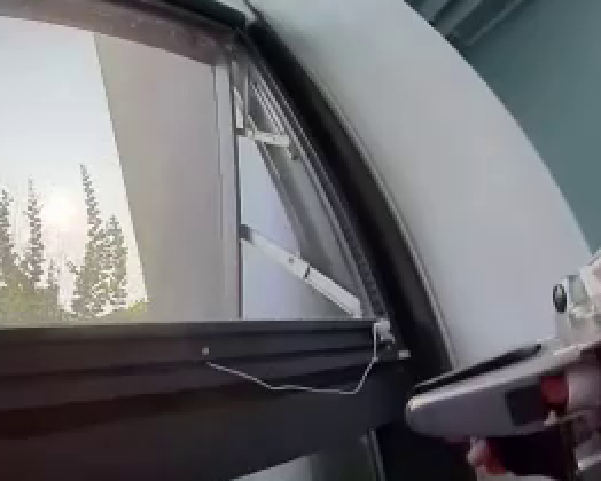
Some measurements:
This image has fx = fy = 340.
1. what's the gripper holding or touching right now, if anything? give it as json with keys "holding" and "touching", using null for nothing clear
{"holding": null, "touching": null}
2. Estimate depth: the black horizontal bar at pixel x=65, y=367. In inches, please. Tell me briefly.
Approximately 6.9 in.
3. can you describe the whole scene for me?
a dark-framed window is tilted open, held by metal arms at its side, with a thin pale cord hanging along the bottom of the frame. through the glass you can see leafy treetops against a bright sky. there's a pale curved wall or panel to the right, and part of a silvery gripper in the lower right corner.
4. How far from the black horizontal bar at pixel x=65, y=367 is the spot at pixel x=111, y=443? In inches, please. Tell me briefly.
My estimate is 2.4 in.
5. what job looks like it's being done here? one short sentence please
it looks like the gripper is being used near an open window, maybe to open or close it.
